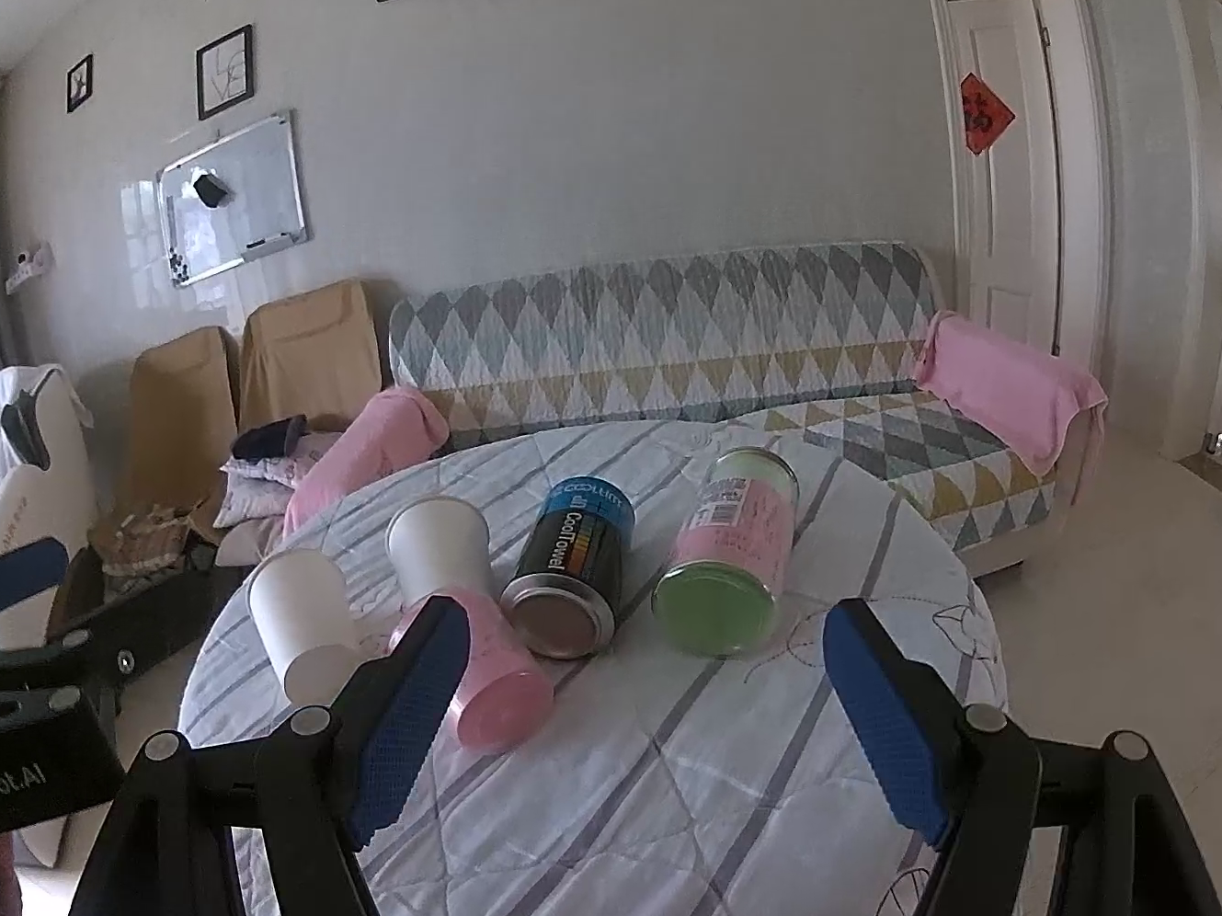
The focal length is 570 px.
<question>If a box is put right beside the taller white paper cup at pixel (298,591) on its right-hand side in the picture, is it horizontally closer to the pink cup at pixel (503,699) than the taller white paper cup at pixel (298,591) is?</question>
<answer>Yes</answer>
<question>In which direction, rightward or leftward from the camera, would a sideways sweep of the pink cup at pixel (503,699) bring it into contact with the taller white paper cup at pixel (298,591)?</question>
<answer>Leftward</answer>
